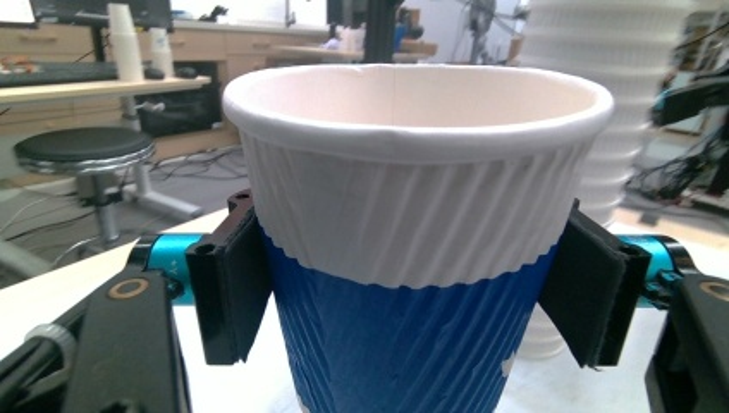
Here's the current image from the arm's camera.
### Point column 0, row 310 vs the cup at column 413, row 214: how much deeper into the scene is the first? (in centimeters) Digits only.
21.6

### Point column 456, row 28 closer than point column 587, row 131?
No

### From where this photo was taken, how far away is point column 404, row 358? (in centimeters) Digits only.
7.1

